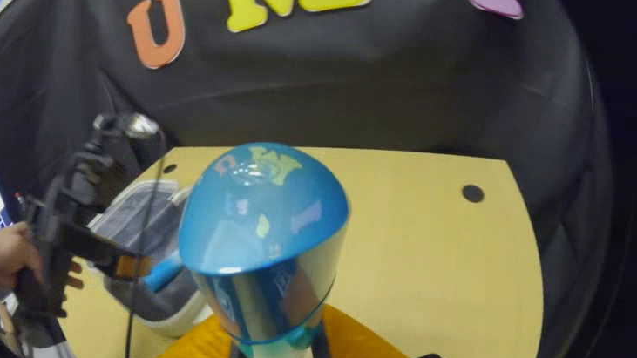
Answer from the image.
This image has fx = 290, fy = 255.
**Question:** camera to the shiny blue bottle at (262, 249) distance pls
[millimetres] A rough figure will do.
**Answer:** 55

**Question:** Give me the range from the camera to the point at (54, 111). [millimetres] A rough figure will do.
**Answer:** 687

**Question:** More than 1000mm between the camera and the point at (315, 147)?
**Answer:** No

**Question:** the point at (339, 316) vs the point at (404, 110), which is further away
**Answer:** point at (404, 110)

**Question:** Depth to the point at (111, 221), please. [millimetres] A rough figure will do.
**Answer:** 555

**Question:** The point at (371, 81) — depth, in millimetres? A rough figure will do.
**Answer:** 649

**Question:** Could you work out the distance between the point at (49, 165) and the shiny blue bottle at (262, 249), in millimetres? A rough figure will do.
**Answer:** 1212

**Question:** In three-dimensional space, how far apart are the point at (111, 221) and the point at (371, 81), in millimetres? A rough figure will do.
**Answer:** 742

